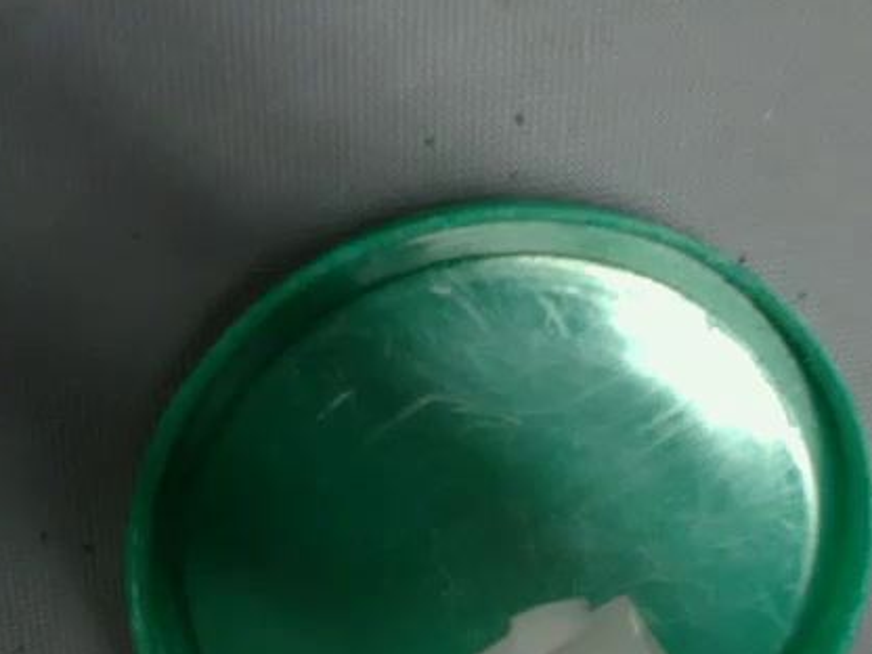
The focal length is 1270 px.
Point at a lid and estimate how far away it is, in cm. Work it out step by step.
Position in the image: (497, 411)
Edges: (128, 543), (864, 447)
Size in pixels = sqrt((864 - 128)^2 + (543 - 447)^2) = 742 px
True size: about 8.7 cm
Depth = focal length * true size / size in pixels = 1270 * 8.7 / 742 = 14.9 cm
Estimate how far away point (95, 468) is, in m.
0.15
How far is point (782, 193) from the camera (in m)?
0.15
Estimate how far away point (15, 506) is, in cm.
14.8
